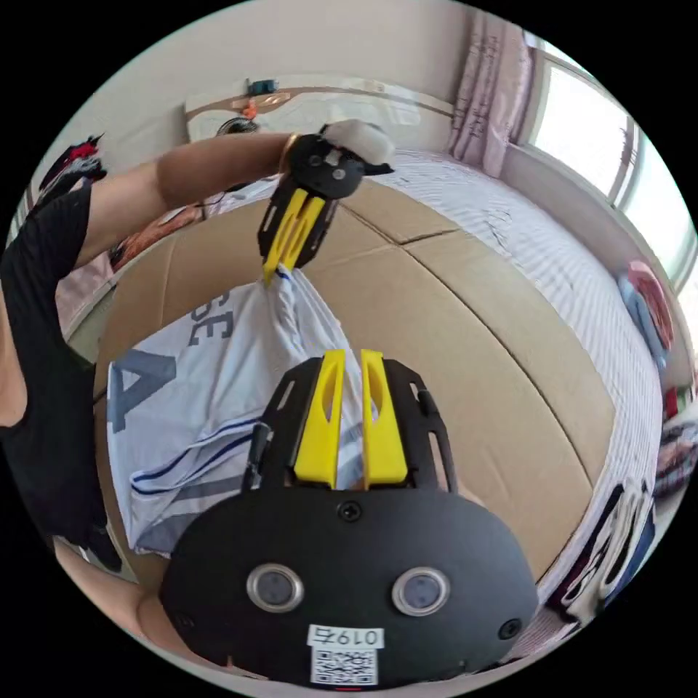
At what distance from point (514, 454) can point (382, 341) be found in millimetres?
313

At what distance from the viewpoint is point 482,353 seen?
13.76 inches

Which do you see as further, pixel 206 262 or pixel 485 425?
pixel 206 262

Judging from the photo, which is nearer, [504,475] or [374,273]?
[504,475]

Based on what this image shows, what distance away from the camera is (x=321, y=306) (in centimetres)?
34.0

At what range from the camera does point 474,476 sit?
0.246 meters

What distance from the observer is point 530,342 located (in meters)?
0.367

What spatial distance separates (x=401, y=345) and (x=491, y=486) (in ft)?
0.933

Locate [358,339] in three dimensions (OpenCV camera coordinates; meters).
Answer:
(0.011, -0.028, 0.355)

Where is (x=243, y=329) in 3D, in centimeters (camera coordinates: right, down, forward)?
(-19.5, -4.5, 33.6)

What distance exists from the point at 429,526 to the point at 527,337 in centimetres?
52.5

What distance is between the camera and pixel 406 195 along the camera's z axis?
2.346ft

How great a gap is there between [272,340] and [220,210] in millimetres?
871

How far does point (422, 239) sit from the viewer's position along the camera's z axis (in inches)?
20.76

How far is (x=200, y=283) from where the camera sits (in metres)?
0.427

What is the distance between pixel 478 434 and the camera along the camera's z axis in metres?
0.278

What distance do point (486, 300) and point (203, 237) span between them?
0.920 metres

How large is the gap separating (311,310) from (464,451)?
0.334m

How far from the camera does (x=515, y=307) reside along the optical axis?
16.41 inches

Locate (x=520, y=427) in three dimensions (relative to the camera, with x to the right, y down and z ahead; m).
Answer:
(0.304, 0.131, 0.279)

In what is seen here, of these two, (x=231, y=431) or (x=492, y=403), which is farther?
(x=492, y=403)

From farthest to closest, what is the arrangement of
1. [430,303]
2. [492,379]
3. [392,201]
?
1. [392,201]
2. [430,303]
3. [492,379]

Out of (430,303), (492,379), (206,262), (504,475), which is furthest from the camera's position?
(206,262)
